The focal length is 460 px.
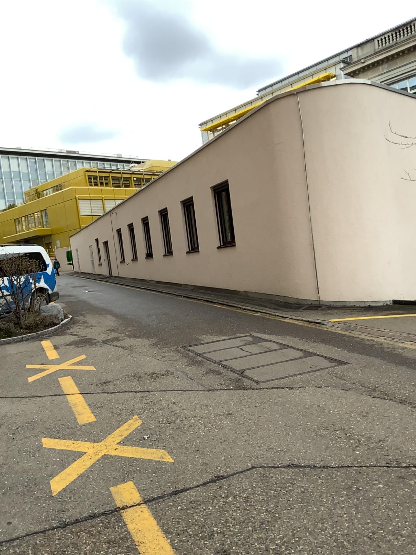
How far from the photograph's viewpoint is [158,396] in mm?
4449

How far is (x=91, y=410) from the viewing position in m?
4.22

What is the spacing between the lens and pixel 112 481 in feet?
9.55

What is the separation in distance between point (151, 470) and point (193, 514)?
0.60 metres

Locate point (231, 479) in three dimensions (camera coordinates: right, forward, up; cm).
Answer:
(15, 280, -126)

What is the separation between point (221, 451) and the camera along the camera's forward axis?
3.21 meters

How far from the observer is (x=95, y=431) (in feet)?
12.3

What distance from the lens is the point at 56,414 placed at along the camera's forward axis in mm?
4164

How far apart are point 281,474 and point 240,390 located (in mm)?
1679

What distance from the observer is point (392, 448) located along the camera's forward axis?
3.04 meters

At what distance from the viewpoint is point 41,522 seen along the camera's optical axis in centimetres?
251

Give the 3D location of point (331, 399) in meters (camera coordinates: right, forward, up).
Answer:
(1.09, 4.02, -1.11)

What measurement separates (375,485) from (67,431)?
7.94ft

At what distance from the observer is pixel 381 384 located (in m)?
4.29

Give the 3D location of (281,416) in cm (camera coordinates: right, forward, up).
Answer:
(61, 374, -118)
